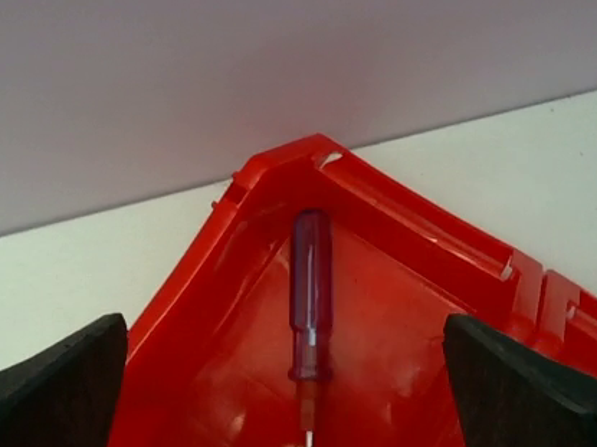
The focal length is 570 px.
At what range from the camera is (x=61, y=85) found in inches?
8.39

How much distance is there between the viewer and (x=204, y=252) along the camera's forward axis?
0.210 metres

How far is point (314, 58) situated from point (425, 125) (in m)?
0.095

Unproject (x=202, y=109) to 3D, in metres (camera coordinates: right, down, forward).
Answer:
(-0.042, -0.050, 0.249)

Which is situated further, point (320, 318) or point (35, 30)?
point (320, 318)

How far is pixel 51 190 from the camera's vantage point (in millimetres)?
279

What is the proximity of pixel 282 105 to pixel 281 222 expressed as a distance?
5.3 cm

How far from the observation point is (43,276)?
29.3 cm

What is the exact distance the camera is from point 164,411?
255 millimetres

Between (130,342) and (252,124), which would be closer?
(130,342)

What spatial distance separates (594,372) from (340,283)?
0.386 feet

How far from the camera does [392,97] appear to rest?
0.903 feet

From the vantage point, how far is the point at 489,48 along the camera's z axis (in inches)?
10.18

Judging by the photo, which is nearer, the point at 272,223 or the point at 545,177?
the point at 272,223

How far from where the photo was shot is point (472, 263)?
9.19 inches

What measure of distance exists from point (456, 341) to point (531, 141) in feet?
0.629

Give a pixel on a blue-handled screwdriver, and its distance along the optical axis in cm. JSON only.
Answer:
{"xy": [310, 278], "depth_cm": 26.4}

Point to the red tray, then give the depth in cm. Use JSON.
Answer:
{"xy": [269, 160], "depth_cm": 22.5}

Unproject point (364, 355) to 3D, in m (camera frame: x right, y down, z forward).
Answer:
(0.031, 0.062, 0.265)
